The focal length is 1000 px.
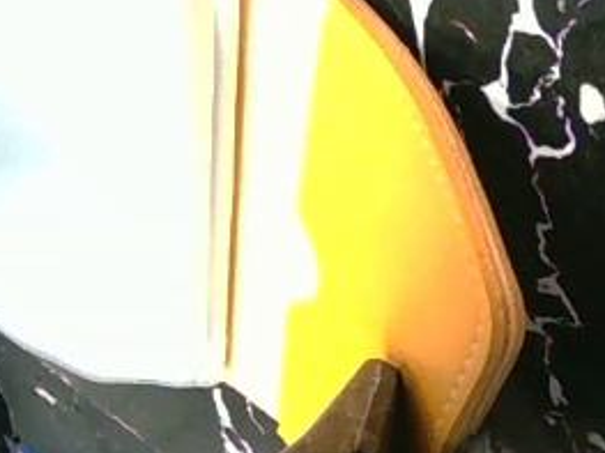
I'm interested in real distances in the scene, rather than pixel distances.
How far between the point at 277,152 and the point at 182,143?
16 millimetres

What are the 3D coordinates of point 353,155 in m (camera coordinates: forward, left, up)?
(0.139, -0.008, 0.010)

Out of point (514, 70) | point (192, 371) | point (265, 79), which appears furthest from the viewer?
point (192, 371)

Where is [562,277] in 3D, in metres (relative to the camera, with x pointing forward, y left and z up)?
(0.127, -0.034, -0.007)

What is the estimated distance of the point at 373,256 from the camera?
142 mm

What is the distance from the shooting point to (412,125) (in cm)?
12.3

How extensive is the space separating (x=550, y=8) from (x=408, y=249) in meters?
0.038

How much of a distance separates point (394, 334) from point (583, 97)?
46mm

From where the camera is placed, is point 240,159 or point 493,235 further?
point 240,159

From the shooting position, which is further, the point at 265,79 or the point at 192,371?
the point at 192,371

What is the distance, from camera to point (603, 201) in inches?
4.56

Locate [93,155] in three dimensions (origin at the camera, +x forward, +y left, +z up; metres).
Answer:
(0.173, 0.033, 0.012)

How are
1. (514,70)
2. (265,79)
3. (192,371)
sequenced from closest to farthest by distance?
(514,70) < (265,79) < (192,371)

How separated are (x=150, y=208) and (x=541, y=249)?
0.073 meters

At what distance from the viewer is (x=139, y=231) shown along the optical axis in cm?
18.0

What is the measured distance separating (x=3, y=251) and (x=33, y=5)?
5.6 centimetres

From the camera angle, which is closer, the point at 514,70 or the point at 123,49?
the point at 514,70

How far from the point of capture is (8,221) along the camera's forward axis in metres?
0.193

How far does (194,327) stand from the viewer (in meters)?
0.192

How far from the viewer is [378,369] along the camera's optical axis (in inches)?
5.28

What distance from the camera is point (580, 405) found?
0.446 ft

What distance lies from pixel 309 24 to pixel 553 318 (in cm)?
5.2

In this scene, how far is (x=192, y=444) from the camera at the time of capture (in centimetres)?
25.3
